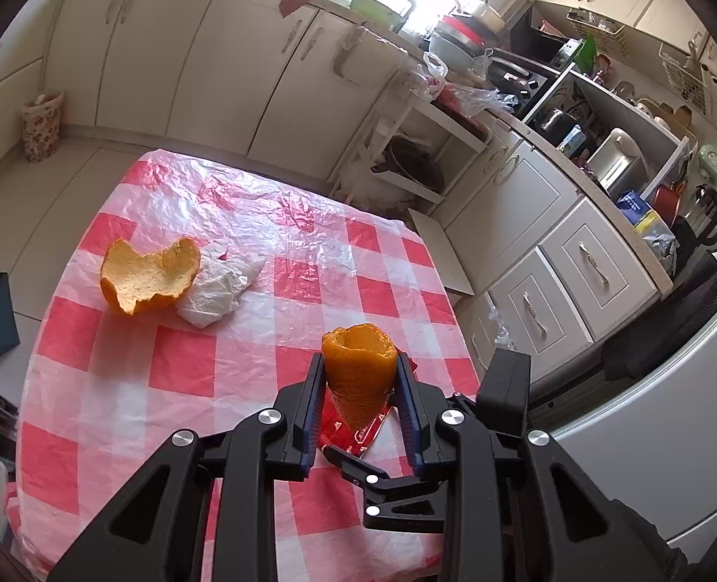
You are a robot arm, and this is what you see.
Query: In this photo, does point (551,83) lie less than 400 mm from the point the shot was taken from? Write 1 for yes and 0 for no.
Result: 0
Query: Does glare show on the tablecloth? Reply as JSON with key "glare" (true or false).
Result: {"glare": true}
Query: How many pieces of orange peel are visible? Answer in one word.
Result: Two
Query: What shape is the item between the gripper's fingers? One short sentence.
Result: It is roughly cone-shaped, wide at the top and narrowing downward.
